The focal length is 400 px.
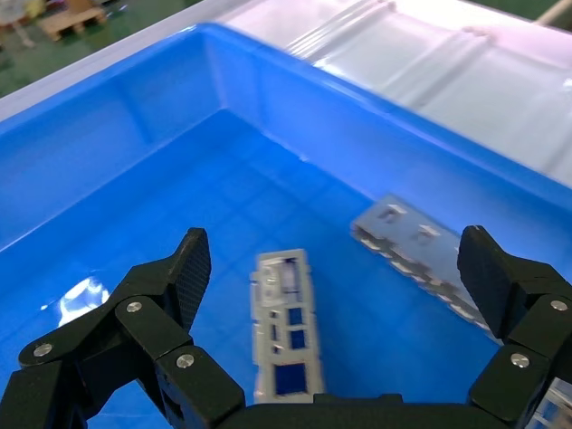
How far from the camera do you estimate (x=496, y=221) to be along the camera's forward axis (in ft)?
0.672

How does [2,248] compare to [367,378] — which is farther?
[2,248]

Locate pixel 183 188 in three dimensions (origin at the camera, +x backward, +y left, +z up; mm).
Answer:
(-297, 75, 19)

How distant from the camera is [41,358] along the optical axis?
9.2 centimetres

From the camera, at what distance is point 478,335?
8.00 inches

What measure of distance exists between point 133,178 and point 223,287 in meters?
0.125

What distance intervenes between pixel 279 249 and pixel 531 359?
183 mm

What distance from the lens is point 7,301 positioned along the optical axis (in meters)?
0.254

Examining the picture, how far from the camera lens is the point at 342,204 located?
270mm

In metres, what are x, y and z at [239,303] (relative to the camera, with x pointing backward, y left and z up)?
(-0.233, 0.027, -0.052)

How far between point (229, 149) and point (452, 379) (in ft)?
0.738

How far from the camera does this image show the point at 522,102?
328 millimetres

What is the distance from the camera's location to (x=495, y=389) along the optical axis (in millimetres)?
72

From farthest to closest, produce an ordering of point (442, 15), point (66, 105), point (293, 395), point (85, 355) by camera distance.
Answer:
point (442, 15) > point (66, 105) > point (293, 395) > point (85, 355)

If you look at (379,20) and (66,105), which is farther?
(379,20)

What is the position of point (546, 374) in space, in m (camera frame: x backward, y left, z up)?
(-0.076, -0.053, -0.033)

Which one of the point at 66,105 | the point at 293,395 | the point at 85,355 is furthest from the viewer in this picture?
the point at 66,105

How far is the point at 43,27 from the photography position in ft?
9.800

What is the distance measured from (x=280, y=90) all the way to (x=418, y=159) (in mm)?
114

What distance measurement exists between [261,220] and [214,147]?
0.088m

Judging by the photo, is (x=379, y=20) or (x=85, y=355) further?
(x=379, y=20)

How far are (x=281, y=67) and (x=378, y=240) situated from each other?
13.1cm

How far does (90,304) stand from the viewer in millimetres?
246
